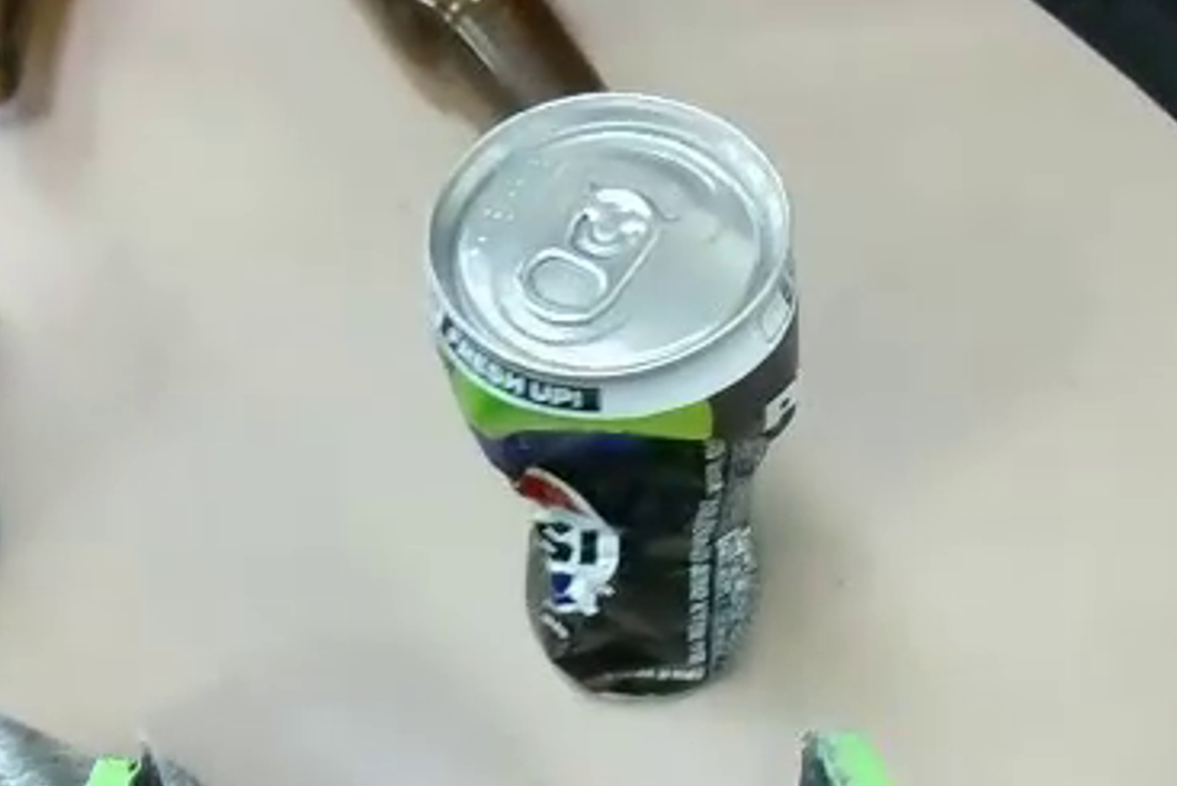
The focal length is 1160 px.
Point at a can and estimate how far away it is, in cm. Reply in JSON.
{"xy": [617, 399], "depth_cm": 15.9}
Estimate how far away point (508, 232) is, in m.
0.170
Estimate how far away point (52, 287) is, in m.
0.356
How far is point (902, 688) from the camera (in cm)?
25.3
